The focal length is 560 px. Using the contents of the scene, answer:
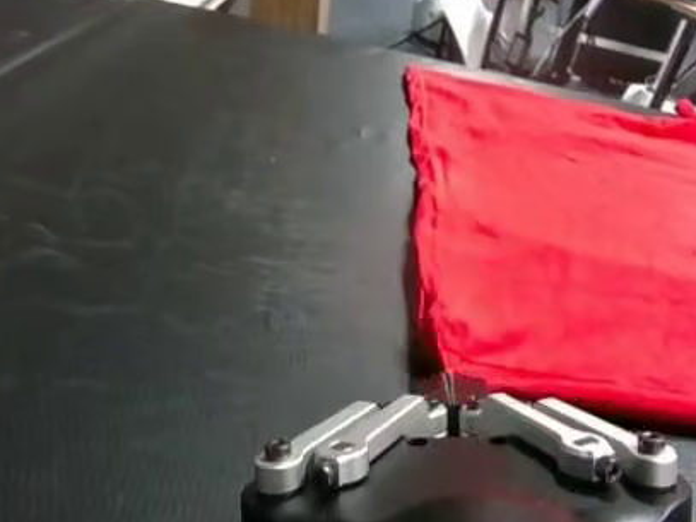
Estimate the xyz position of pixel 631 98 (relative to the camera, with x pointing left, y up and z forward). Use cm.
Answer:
(-151.4, 86.7, 280.5)

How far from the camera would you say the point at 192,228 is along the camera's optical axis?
0.29 metres

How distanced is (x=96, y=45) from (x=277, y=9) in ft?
2.32

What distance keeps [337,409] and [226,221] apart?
128 mm

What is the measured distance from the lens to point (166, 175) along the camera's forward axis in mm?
322

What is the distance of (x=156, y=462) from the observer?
185mm

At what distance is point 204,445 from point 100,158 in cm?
19.8

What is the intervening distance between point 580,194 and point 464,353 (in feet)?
0.69

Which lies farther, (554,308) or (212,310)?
(554,308)

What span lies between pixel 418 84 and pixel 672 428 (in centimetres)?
36.7

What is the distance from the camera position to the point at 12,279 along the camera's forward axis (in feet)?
0.79

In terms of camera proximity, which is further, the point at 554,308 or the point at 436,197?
the point at 436,197

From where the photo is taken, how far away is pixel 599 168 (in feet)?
1.41

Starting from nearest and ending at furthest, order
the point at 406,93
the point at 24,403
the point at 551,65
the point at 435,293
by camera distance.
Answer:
the point at 24,403
the point at 435,293
the point at 406,93
the point at 551,65

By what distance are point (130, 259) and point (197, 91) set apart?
0.20 m

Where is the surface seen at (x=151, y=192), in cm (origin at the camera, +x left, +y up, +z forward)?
(10.0, 3.5, 30.6)

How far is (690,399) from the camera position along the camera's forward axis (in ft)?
0.73

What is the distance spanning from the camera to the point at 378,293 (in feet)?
0.88

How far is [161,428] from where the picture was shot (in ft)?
0.64

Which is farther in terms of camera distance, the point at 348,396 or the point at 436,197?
the point at 436,197

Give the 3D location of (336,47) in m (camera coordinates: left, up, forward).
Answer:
(0.010, 0.214, 0.566)

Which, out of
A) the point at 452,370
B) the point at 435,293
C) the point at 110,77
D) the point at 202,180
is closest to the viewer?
the point at 452,370

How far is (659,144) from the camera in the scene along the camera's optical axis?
49.2cm
